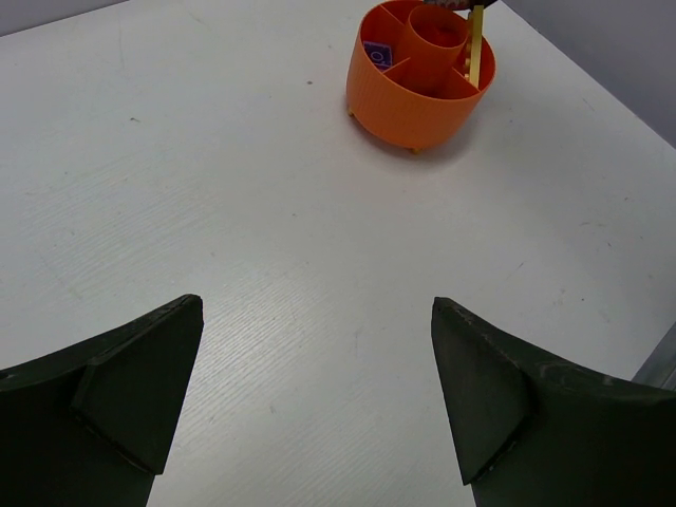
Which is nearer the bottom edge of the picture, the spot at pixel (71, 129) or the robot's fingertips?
The robot's fingertips.

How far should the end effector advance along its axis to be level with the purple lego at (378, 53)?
14.7 in.

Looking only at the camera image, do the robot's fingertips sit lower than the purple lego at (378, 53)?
Yes.

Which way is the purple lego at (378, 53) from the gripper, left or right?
Right.

